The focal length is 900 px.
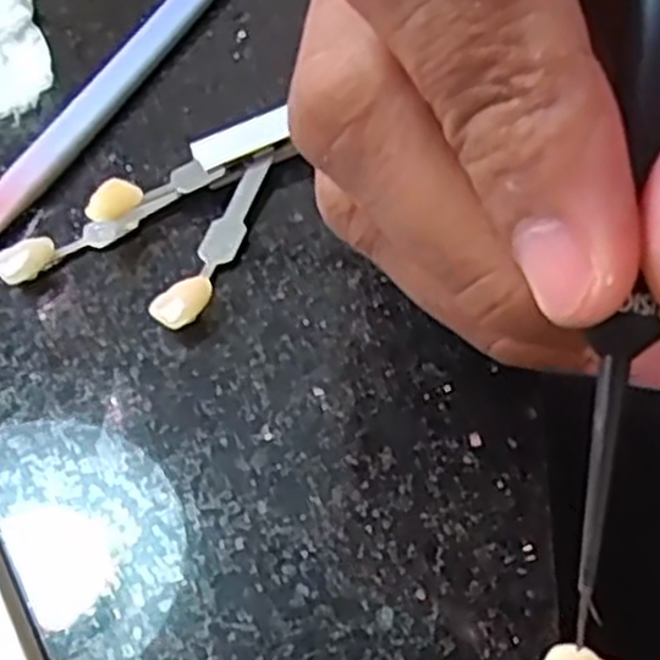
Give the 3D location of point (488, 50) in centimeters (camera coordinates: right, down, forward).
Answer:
(1.5, -2.6, 8.7)

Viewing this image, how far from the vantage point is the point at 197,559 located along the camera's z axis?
0.437ft

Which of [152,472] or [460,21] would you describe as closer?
[460,21]

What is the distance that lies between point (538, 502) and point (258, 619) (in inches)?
1.79

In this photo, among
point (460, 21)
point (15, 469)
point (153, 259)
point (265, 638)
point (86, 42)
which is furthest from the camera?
point (86, 42)

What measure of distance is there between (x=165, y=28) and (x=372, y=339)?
0.339ft

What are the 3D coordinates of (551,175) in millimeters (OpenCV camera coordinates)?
(21, -15, 87)

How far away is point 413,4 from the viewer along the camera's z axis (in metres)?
0.087

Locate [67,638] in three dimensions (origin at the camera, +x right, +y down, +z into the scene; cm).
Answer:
(-3.8, 4.5, 12.6)

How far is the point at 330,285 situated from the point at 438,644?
6.9 centimetres

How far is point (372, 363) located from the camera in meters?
0.154

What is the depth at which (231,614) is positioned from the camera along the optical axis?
12.7 centimetres

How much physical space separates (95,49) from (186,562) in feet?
0.449

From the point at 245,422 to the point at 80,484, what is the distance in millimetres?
28

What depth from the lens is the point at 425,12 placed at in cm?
8.7

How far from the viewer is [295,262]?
17.0 cm

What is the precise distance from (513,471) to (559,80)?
7.0 cm

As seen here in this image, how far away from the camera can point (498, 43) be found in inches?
3.39

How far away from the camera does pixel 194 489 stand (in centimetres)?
14.1

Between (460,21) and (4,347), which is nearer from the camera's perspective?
(460,21)

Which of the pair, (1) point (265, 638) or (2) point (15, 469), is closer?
(1) point (265, 638)

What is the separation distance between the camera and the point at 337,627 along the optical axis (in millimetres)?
125

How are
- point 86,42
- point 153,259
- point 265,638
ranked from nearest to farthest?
point 265,638
point 153,259
point 86,42
